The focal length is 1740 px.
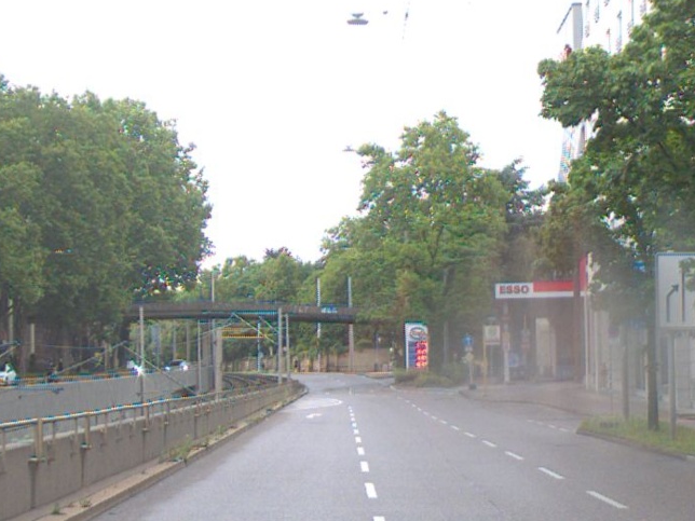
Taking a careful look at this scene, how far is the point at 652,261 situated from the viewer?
4150 centimetres

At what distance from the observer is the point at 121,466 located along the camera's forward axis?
24.5 metres

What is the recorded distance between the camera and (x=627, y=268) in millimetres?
42034

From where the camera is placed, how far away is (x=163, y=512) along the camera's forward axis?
1940cm

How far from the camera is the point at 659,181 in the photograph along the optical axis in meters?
33.2

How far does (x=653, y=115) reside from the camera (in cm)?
2987

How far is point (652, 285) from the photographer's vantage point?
40.6m

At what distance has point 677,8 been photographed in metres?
29.3
